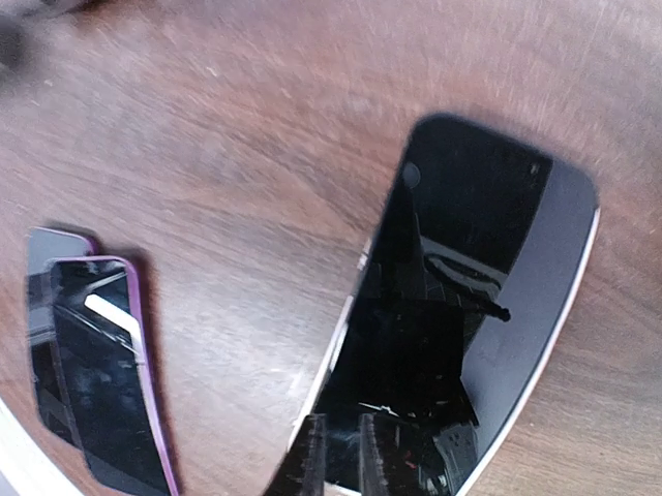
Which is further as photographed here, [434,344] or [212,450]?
[212,450]

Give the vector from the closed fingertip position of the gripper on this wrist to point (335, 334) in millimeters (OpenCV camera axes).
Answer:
(-2, -20, 43)

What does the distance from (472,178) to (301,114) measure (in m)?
0.073

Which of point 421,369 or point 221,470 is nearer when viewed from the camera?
point 421,369

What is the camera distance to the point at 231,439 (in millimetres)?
145

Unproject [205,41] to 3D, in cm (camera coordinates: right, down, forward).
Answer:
(-6.7, -10.4, 14.9)

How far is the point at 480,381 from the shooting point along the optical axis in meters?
0.117

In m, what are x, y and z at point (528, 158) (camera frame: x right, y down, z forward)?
(0.071, -0.032, 0.113)

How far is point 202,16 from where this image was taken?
0.151m

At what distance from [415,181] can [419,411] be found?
0.284 feet

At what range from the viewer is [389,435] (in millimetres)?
78

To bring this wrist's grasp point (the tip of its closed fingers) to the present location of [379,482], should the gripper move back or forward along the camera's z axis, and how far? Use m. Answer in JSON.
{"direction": "back", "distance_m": 0.030}

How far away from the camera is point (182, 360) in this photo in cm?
15.0

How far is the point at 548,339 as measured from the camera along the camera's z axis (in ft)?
0.372

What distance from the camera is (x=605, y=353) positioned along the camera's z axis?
111 mm

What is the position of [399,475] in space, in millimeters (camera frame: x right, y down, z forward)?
(13, 48, 62)

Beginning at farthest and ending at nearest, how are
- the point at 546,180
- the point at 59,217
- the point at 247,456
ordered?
the point at 59,217, the point at 247,456, the point at 546,180

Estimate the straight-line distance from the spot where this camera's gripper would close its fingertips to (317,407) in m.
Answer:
0.040

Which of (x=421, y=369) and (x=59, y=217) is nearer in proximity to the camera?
(x=421, y=369)

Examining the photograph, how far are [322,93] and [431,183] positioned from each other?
0.059 meters

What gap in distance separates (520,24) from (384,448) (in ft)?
0.551

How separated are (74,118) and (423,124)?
0.207 metres

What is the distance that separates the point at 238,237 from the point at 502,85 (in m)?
0.127

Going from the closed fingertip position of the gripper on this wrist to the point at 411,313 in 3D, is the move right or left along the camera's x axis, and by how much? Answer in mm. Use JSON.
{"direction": "right", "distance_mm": 25}

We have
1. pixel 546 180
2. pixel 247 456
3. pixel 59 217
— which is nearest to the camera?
pixel 546 180

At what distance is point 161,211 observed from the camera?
0.153m

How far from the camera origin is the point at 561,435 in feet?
0.374
